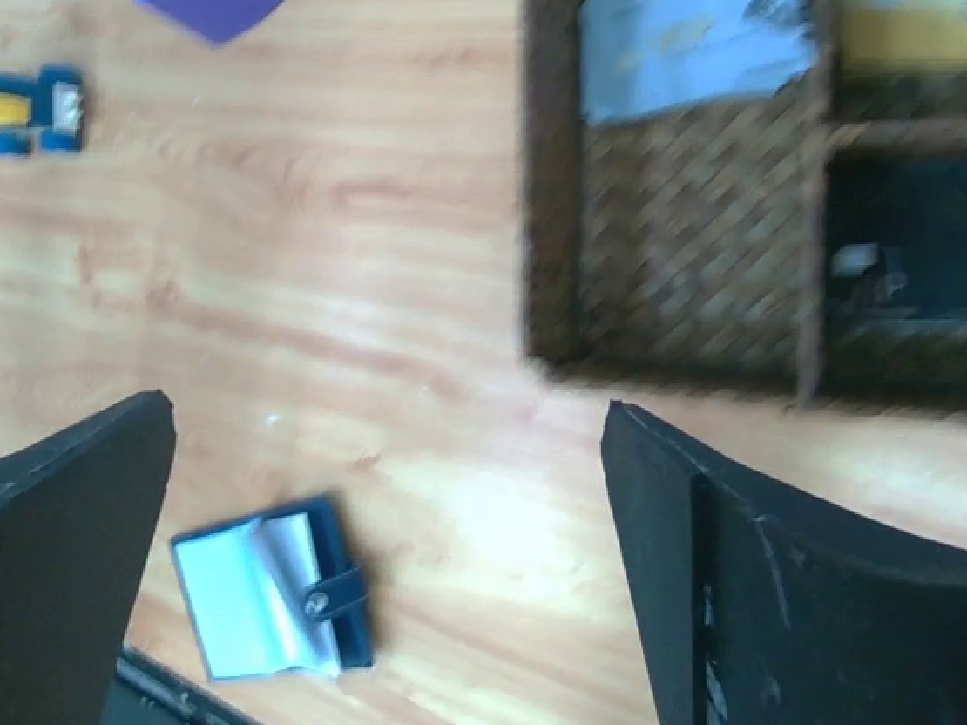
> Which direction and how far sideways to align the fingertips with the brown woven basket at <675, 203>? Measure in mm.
128 millimeters to the right to line up with the brown woven basket at <675, 203>.
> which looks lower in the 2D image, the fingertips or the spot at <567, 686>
In the 2D image, the spot at <567, 686> appears lower than the fingertips.
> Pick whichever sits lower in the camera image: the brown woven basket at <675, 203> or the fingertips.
The fingertips are lower in the camera image.
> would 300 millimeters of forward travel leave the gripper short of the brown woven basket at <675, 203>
no
